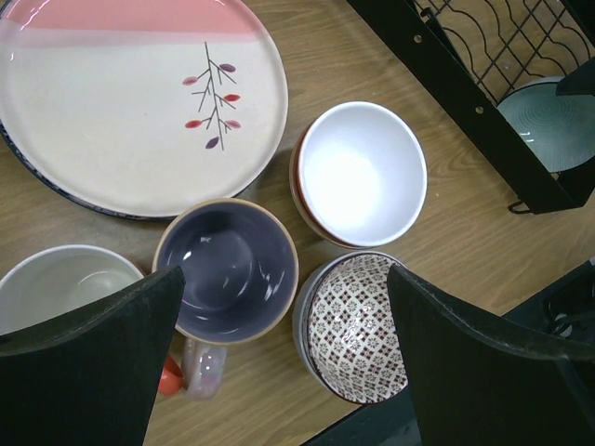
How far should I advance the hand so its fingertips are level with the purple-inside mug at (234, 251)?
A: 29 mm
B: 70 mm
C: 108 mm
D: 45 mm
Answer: C
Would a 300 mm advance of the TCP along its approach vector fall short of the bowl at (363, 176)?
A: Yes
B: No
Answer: B
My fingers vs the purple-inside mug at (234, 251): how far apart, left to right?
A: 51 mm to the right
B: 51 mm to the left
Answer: B
